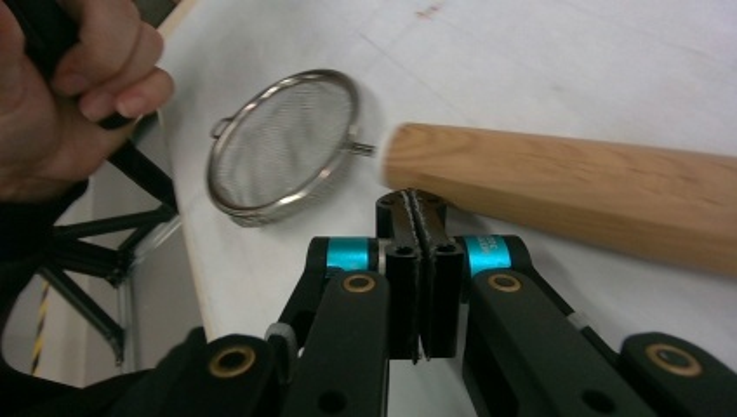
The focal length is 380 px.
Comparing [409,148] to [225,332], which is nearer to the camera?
[409,148]

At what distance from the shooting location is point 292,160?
158 mm

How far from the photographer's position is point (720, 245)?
0.231 feet

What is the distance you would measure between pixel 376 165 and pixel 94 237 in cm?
168.7

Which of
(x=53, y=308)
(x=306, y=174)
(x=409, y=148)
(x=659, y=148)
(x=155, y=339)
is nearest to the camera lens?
(x=659, y=148)

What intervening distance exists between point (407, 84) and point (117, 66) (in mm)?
148

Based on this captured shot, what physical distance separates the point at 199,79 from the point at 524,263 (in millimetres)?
242

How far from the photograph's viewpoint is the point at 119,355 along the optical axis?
1198 millimetres

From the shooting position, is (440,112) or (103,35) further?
(103,35)

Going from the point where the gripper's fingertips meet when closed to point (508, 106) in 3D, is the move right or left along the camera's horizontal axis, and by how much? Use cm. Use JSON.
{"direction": "right", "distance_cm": 3.4}

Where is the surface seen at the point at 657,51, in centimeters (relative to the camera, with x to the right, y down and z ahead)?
(7.6, -4.1, 9.9)

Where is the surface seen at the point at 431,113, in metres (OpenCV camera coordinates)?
(0.022, -0.033, 0.131)

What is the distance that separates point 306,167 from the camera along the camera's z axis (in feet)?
0.499

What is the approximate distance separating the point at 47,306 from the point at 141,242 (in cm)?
54.9

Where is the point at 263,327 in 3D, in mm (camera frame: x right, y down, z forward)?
(-36, 41, 129)

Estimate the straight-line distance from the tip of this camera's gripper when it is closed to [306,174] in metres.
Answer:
0.054

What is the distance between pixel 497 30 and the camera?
0.130 m

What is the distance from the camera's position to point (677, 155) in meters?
0.080

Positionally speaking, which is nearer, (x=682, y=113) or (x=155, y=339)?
(x=682, y=113)

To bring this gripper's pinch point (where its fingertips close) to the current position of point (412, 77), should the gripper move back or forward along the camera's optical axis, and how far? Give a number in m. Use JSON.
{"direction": "forward", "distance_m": 0.030}

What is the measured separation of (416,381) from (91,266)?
1620 millimetres

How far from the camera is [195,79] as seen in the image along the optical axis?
0.818 feet

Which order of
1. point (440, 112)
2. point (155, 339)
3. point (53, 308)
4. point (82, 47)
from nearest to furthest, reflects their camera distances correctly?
point (440, 112) → point (82, 47) → point (155, 339) → point (53, 308)

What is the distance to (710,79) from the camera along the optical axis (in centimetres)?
9.0

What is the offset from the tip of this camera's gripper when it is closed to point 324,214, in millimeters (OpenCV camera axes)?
(-25, -4, 27)

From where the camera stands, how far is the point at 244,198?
16.0 centimetres

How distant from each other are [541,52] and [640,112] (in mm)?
36
